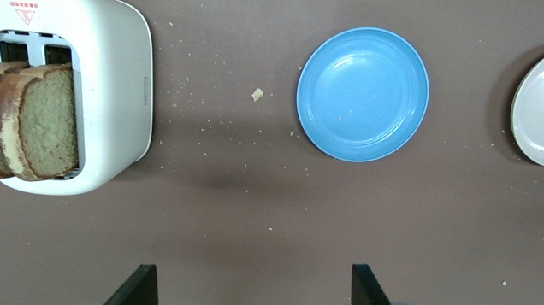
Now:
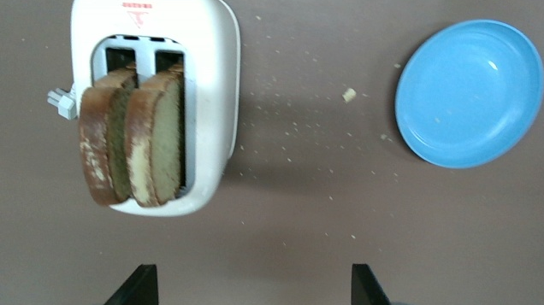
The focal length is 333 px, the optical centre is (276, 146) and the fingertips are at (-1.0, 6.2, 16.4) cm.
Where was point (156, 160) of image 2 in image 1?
[32, 137]
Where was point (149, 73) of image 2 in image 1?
[39, 64]
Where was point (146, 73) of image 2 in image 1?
[37, 64]
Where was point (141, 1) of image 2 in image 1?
[28, 1]
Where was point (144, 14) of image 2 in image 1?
[31, 13]
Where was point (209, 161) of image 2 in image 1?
[97, 144]
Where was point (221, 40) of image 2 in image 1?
[106, 38]
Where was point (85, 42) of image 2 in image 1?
out of view
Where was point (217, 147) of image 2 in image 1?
[106, 132]
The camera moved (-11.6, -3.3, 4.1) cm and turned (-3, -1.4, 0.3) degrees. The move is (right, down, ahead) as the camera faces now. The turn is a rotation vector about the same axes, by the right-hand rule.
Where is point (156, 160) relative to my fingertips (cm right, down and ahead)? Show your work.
Match in image 1: (32, 137)
Lens distortion: small
Corrected for the turn = (32, 137) rotated by (3, 1.4, -0.3) degrees = (44, 121)
Disparity in x = 44 − 156 = -112 px
Pixels from centre = 44 − 276 = -232 px
Depth = (focal length × move right − pixels from centre × move ahead) / disparity = (333 × (-11.6) − (-232) × 4.1) / (-112) = (-3862.8 − (-951.2)) / (-112) = -2911.6 / (-112) = 26.0 cm
Right of the camera = (x − centre x) × depth / focal length = (156 − 276) × 26.0 / 333 = -9.4 cm
Down from the camera = (y − centre y) × depth / focal length = (160 − 146) × 26.0 / 333 = 1.1 cm
From the fingertips = (right, down, depth) − fingertips = (-9.4, 1.1, 26.0) − (-1.0, 6.2, 16.4) = (-8.4, -5.1, 9.6) cm
Would closing now pinch that exact spot? no
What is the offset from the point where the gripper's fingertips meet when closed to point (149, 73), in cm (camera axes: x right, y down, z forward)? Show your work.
Match in image 1: (39, 64)
Lens distortion: small
Corrected for the turn = (39, 64) rotated by (3, 1.4, -0.3) degrees = (47, 48)
Disparity in x = 47 − 149 = -102 px
Pixels from centre = 47 − 276 = -229 px
Depth = (focal length × move right − pixels from centre × move ahead) / disparity = (333 × (-11.6) − (-229) × 4.1) / (-102) = (-3862.8 − (-938.9)) / (-102) = -2923.9 / (-102) = 28.7 cm
Right of the camera ≈ -11.0 cm
Down from the camera ≈ -6.4 cm
From the fingertips = (right, down, depth) − fingertips = (-11.0, -6.4, 28.7) − (-1.0, 6.2, 16.4) = (-10.0, -12.6, 12.3) cm
Would closing now pinch that exact spot? no
